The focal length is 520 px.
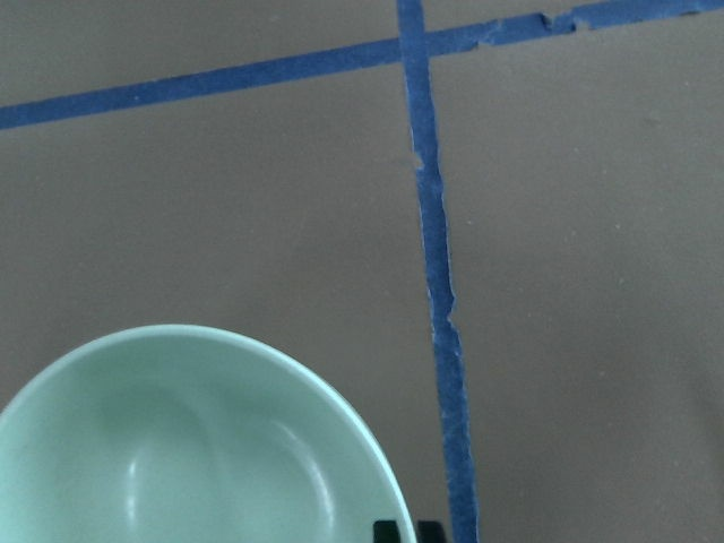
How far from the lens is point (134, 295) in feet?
0.682

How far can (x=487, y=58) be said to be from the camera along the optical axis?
0.637ft

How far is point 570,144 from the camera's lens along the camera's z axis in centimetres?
18.7

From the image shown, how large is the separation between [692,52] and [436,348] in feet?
0.454

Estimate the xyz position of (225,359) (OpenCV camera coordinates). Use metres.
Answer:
(-0.047, 0.030, 0.178)

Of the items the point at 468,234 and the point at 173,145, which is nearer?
the point at 468,234

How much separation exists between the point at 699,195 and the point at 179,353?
0.608 ft

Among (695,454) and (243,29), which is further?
(243,29)

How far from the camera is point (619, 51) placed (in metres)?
0.187

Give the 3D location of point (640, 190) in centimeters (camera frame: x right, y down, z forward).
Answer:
(9.7, -2.8, 18.2)

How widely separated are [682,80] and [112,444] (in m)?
0.238

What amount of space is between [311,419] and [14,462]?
9.5cm

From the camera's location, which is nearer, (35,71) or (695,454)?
(695,454)

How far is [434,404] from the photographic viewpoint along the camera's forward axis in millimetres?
187

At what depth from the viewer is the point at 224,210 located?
205 millimetres

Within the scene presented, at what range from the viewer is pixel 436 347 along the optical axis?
18.9 centimetres

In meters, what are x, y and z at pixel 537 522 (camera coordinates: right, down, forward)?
(0.060, 0.086, 0.179)

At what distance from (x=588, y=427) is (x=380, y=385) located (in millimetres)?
73

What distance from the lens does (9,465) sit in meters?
0.166

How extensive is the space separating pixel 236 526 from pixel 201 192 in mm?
125

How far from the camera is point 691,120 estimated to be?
182mm
